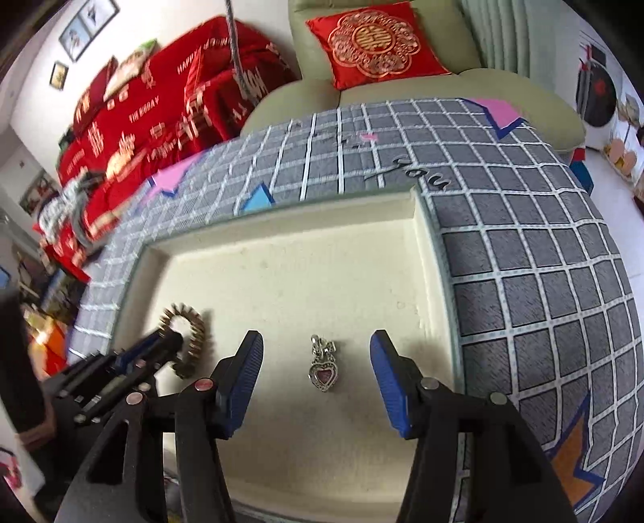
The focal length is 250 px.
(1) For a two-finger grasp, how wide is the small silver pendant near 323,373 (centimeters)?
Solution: About 1.5 centimeters.
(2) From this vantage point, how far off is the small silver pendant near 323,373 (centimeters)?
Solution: About 14.2 centimeters.
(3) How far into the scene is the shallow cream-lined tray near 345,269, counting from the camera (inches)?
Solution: About 7.1 inches.
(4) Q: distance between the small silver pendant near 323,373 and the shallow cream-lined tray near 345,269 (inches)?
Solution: About 3.0 inches.
